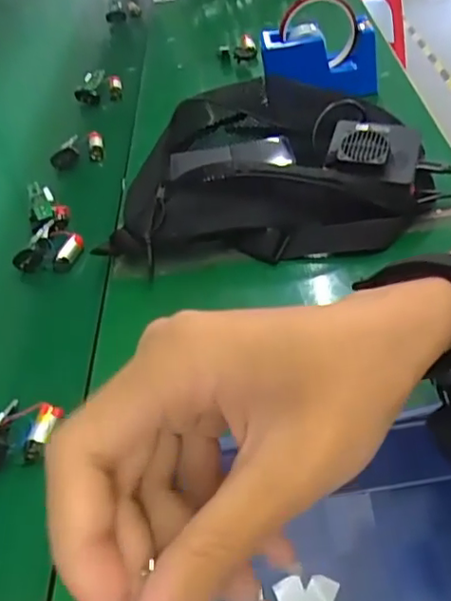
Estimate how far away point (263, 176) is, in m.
0.501
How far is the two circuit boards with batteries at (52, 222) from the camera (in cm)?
55.3
